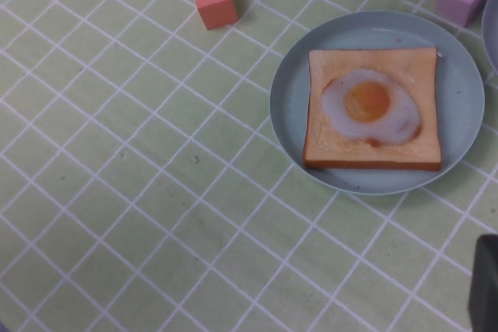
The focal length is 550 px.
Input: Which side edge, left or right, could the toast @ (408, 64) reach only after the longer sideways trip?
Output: left
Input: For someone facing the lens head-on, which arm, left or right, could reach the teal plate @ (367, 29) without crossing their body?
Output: left
